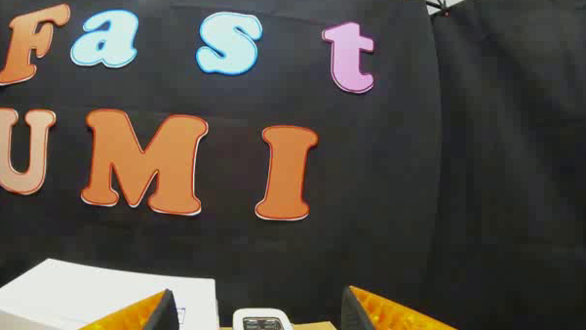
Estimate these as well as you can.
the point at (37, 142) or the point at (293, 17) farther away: The point at (293, 17)
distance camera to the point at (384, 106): 97.6 cm
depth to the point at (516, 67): 78.1 cm
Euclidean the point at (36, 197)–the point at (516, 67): 154.3 cm
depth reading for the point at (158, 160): 80.6 cm
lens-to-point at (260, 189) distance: 87.9 cm
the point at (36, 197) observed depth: 71.8 cm
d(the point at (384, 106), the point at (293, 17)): 43.5 cm
